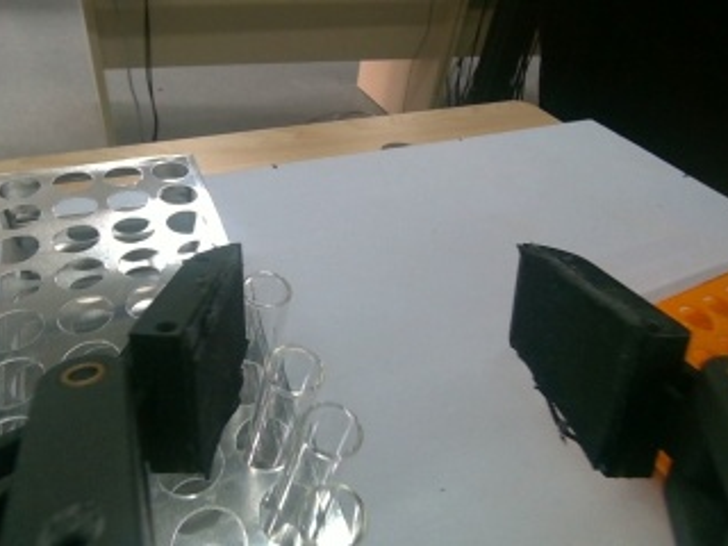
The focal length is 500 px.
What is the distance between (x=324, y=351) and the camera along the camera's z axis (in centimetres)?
27.6

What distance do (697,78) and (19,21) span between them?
2942mm

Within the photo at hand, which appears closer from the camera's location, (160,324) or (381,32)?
(160,324)

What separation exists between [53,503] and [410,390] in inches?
9.15

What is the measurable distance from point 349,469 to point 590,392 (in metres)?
0.169

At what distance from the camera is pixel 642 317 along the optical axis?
0.074 meters

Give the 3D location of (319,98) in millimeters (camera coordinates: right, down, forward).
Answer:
(-197, -762, 2153)

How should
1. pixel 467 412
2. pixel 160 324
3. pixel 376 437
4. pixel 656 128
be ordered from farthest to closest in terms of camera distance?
pixel 656 128
pixel 467 412
pixel 376 437
pixel 160 324

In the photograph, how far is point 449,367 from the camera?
28.3 centimetres

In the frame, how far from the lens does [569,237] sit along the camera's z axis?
40.1 centimetres

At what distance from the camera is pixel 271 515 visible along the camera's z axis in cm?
13.6

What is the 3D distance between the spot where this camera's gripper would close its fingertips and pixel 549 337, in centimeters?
3.8

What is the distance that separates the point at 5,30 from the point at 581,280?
309.2cm

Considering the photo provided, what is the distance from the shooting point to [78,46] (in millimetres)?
2262

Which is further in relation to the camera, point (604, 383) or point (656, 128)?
point (656, 128)

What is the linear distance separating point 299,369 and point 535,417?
0.128 metres

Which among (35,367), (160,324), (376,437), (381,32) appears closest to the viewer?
(160,324)

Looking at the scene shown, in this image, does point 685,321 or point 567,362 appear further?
point 685,321

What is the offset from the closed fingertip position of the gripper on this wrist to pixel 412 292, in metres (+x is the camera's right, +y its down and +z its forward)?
(0.029, 0.011, 0.213)

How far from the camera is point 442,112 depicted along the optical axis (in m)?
0.599

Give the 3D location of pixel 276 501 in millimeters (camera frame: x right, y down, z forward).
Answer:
(-25, 65, 139)

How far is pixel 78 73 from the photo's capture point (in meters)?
2.050

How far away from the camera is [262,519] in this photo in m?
0.134

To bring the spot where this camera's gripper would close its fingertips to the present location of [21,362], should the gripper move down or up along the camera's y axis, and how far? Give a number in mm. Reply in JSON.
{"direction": "down", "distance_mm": 28}

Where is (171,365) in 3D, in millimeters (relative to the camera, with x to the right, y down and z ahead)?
(-27, 13, 68)

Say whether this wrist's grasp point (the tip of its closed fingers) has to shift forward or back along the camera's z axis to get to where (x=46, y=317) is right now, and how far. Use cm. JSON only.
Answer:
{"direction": "forward", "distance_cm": 6.0}

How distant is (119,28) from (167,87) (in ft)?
2.631
